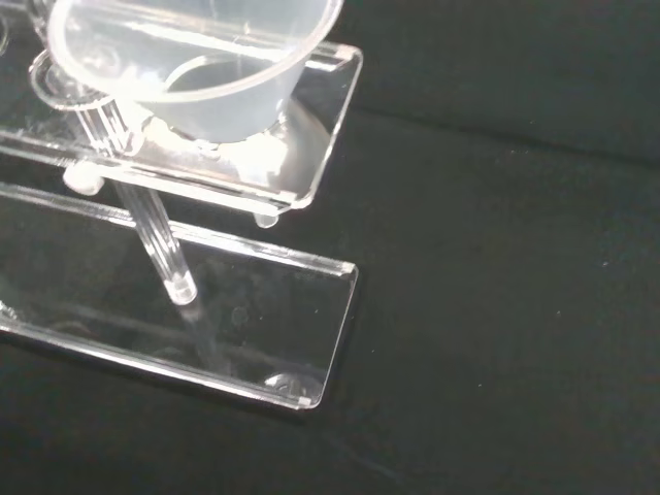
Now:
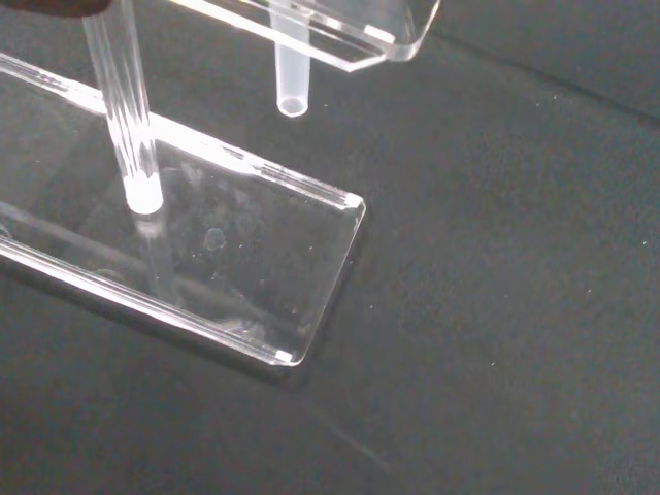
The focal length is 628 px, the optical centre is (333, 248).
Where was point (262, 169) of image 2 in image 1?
[270, 253]
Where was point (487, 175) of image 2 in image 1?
[459, 226]
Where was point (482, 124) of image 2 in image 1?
[450, 183]
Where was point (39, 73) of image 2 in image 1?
[92, 207]
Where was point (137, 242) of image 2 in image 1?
[184, 326]
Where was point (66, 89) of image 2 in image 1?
[113, 215]
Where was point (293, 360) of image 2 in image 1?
[312, 403]
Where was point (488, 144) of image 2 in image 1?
[457, 200]
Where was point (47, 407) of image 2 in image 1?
[129, 466]
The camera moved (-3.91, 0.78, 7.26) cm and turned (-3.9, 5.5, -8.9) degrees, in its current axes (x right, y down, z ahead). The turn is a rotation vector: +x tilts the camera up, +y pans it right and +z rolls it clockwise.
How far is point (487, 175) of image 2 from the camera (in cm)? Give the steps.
Same point in image 1: (459, 226)
Lens distortion: small
Corrected for the turn = (459, 226) rotated by (3.9, -5.5, 8.9) degrees = (403, 199)
Shift in x = 403 − 487 = -84 px
Pixels from centre = 403 − 333 = 70 px
Depth = (focal length × move right − pixels from centre × move ahead) ÷ shift = (628 × (-3.91) − 70 × 7.26) ÷ (-84) = (-2455.48 − 508.2) ÷ (-84) = -2963.68 ÷ (-84) = 35.3 cm
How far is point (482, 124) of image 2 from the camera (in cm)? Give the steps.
Same point in image 1: (450, 183)
Lens distortion: small
Corrected for the turn = (450, 183) rotated by (3.9, -5.5, 8.9) degrees = (401, 155)
Shift in x = 401 − 482 = -81 px
Pixels from centre = 401 − 333 = 68 px
Depth = (focal length × move right − pixels from centre × move ahead) ÷ shift = (628 × (-3.91) − 68 × 7.26) ÷ (-81) = (-2455.48 − 493.68) ÷ (-81) = -2949.16 ÷ (-81) = 36.4 cm
